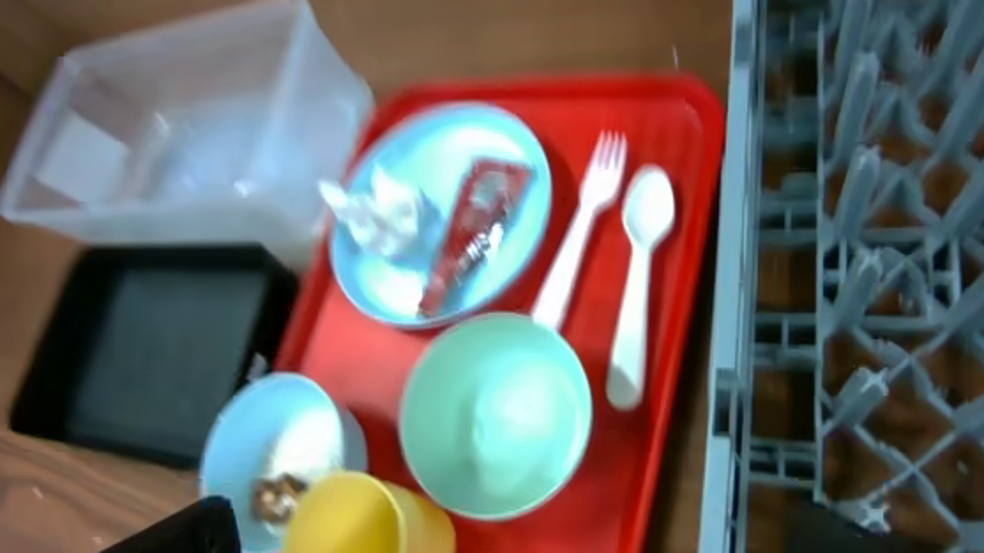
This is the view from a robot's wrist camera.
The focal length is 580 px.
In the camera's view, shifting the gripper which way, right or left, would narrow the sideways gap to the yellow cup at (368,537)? left
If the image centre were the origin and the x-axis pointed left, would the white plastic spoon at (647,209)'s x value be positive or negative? negative
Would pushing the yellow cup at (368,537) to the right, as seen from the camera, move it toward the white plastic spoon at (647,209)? yes
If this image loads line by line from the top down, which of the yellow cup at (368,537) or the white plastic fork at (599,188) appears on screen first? the white plastic fork
